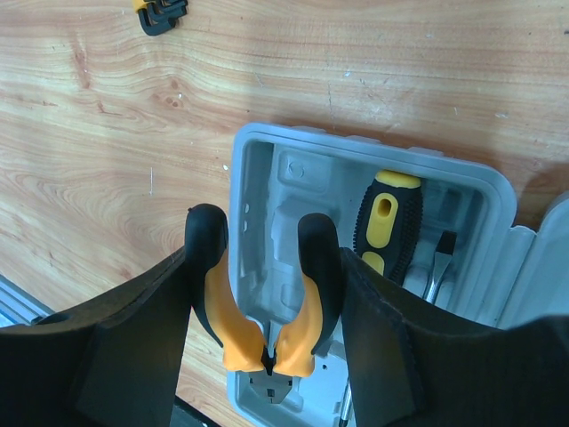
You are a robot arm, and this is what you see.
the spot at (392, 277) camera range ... 14.6 cm
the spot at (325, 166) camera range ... 16.6 cm
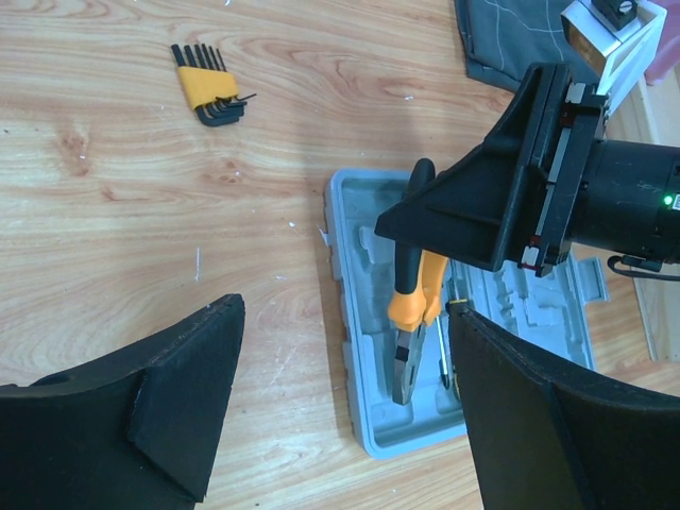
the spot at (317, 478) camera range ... 27.3 cm
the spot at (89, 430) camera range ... 6.3 cm
